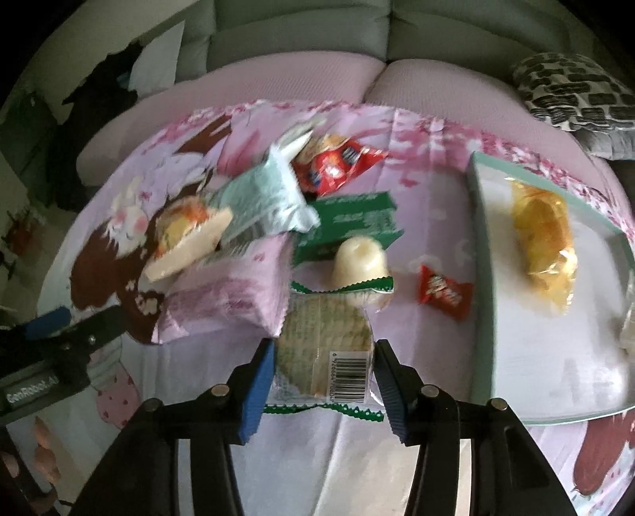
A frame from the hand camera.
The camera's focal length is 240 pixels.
The range offset of the cartoon-printed cloth at (432, 222) beyond the yellow-orange bag at (186, 237) is 4.4 centimetres.
The pink bag at (226, 305) appears at a camera distance of 11.9 centimetres.
The z-distance from the camera to the small red candy at (444, 293) is 14.1 centimetres.
A straight line from the sofa at (301, 79) to the red wrapper at (337, 169) would be 43.1 centimetres long.
The distance between the lens and pixel (315, 230) is 16.2 centimetres.
In this image, the depth of the mint pouch at (266, 202) is roughly 14.6 centimetres.
